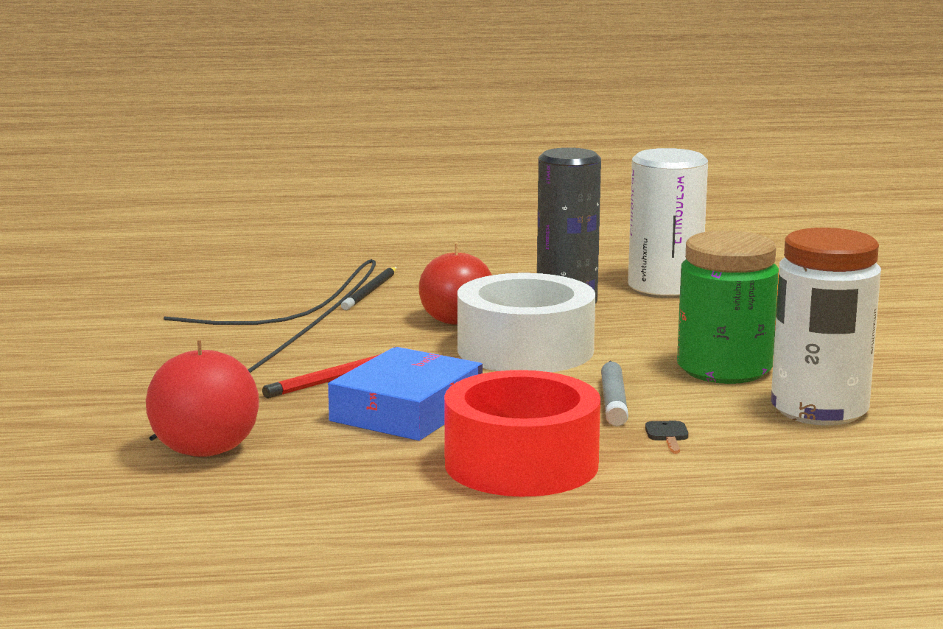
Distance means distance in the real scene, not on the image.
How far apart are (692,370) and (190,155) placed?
937mm

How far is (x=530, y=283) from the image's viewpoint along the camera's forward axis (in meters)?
1.306

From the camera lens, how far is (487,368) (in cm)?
124.1

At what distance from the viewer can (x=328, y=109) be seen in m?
2.242

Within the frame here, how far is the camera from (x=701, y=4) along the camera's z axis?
3318 millimetres

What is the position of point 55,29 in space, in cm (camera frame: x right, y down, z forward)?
(-77.3, -53.0, 298.3)

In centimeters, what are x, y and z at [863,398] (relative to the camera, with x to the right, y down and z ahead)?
(27.6, 5.9, 113.0)

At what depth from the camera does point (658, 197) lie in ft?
4.538

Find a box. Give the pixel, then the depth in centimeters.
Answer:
(398, 392), 111.2 centimeters

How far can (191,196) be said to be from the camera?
176.6 cm

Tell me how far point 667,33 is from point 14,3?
1.377 metres

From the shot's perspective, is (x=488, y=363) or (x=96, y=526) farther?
(x=488, y=363)

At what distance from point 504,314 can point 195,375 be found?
0.889ft

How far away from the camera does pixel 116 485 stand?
103.6 cm

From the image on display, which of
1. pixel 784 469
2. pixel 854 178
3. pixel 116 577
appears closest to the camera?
pixel 116 577

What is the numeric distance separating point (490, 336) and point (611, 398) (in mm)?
131

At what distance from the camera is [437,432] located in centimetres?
112.0

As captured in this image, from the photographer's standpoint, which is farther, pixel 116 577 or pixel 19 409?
pixel 19 409
